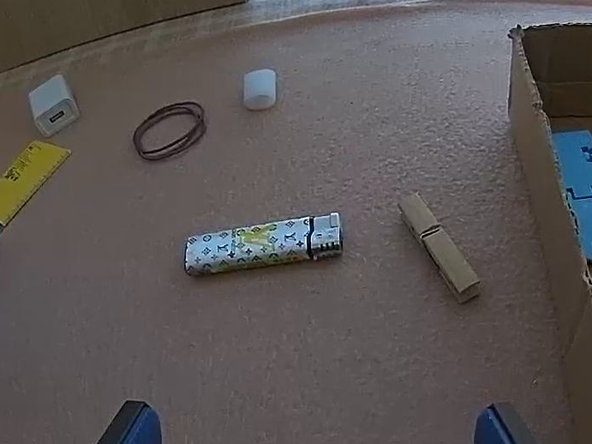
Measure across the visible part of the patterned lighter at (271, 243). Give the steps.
Actual size ≈ 8.4 cm
Endpoints: (182, 256), (342, 233)
Apparent size = √((342 - 182)² + (256 - 233)²) = 162 px
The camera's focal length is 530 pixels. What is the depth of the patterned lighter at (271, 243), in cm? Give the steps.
Distance from the camera = focal length · actual size / apparent size = 530 · 8.4 / 162 = 27.5 cm
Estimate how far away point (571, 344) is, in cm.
19.5
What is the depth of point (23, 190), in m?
0.35
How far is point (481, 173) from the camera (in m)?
0.27
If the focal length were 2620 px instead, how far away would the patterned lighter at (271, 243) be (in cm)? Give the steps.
Distance from the camera = focal length · actual size / apparent size = 2620 · 8.4 / 162 = 135.9 cm
